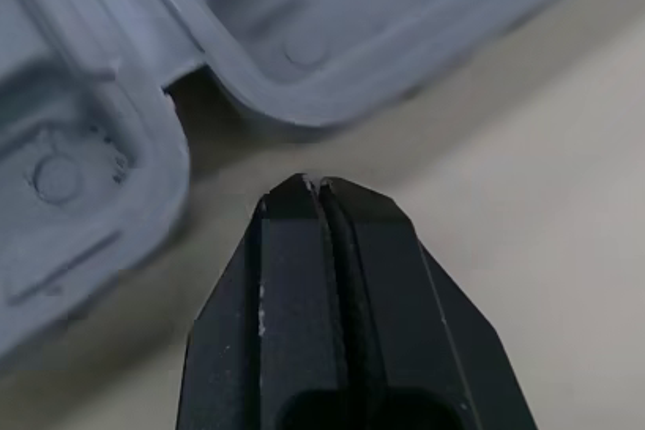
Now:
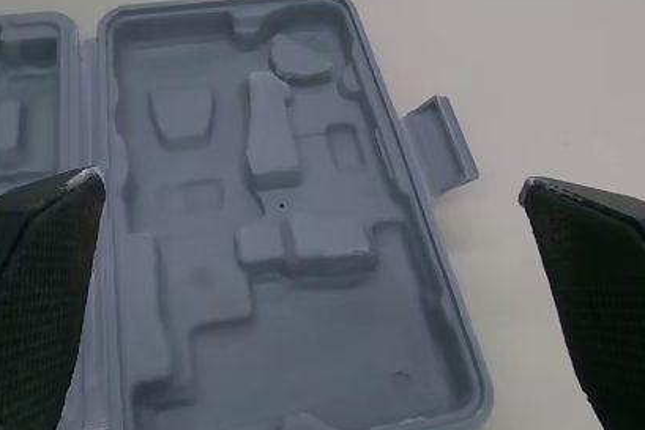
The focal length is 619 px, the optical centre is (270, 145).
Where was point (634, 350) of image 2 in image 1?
on the gripper
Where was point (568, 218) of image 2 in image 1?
on the gripper
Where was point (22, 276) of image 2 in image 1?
on the gripper
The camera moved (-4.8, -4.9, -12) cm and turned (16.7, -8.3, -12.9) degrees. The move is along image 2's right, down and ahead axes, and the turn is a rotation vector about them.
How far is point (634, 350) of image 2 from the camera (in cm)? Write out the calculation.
In image 1: it moves with the camera, so can't triangulate
Depth by eye ~ 7.2 cm
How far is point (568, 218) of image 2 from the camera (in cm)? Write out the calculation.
In image 1: it moves with the camera, so can't triangulate
Depth by eye ~ 8.8 cm
